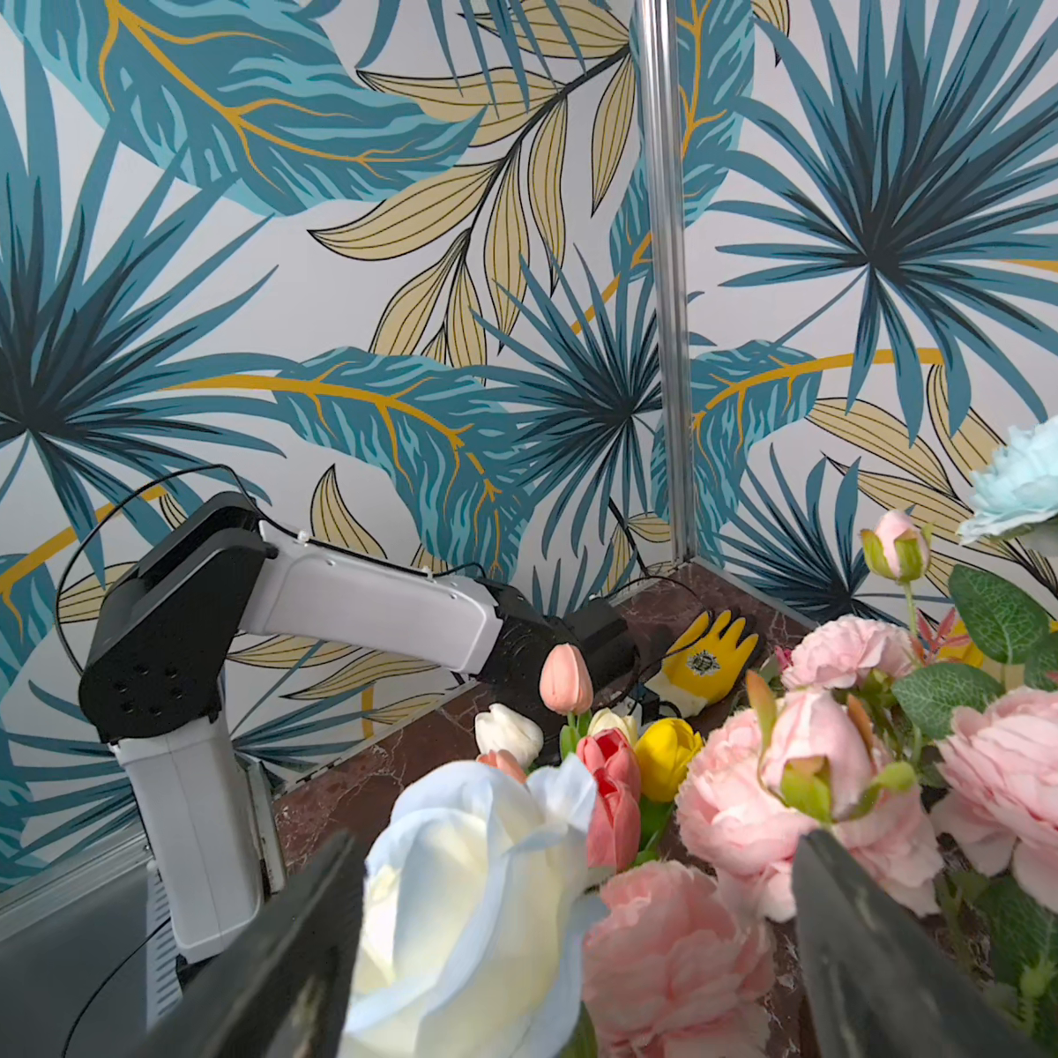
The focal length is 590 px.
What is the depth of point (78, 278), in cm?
53.3
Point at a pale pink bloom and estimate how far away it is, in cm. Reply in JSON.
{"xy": [844, 648], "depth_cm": 29.4}
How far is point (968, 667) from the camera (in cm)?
23.9
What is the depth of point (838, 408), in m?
0.74
